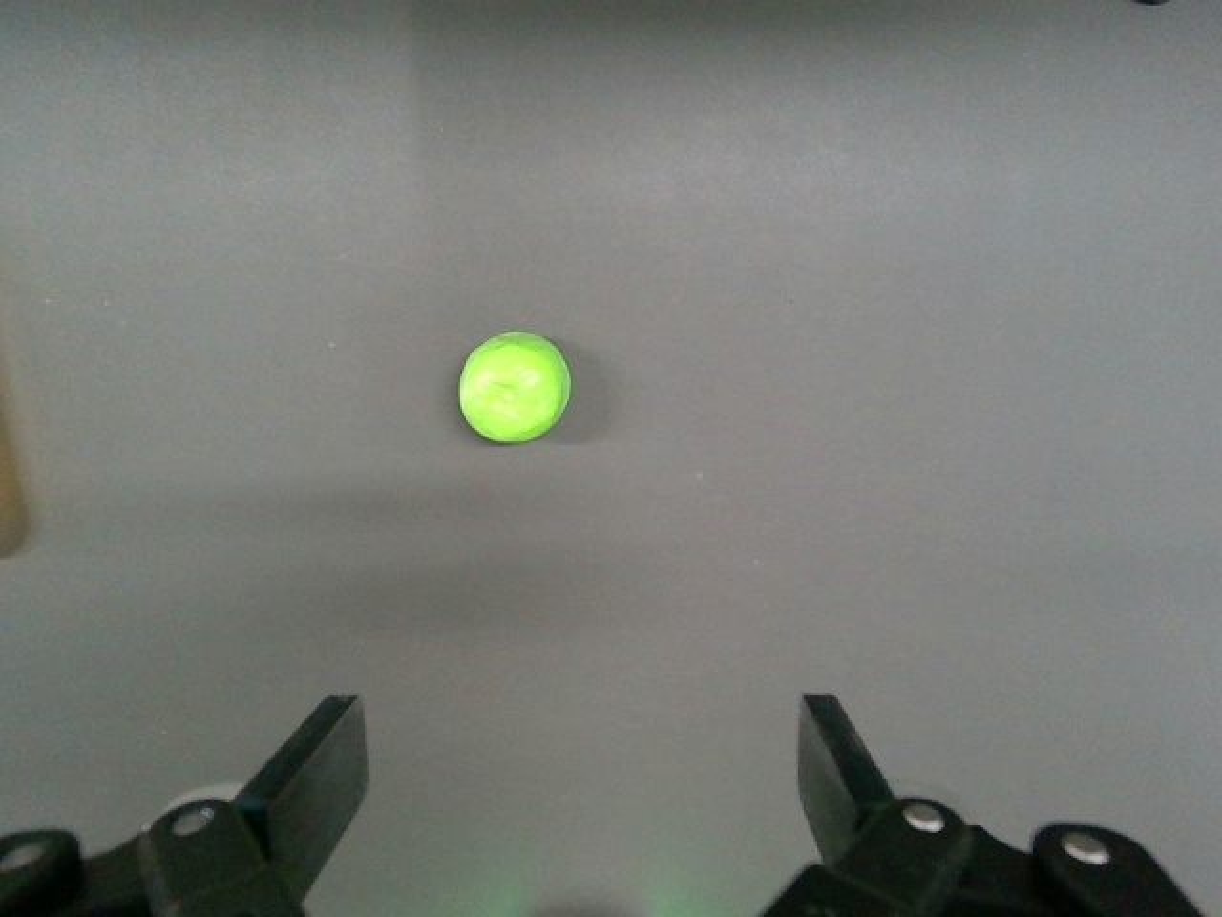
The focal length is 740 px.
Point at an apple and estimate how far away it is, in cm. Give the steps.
Location: (514, 390)
Opposite edges: (459, 388), (571, 388)
Apparent span = 571 − 459 = 112 px
True span ≈ 7.7 cm
Depth = focal length × true span ÷ apparent span = 740 × 7.7 ÷ 112 = 50.9 cm
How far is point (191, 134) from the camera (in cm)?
50.6
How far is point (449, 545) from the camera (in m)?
0.585
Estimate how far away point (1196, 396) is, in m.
0.562
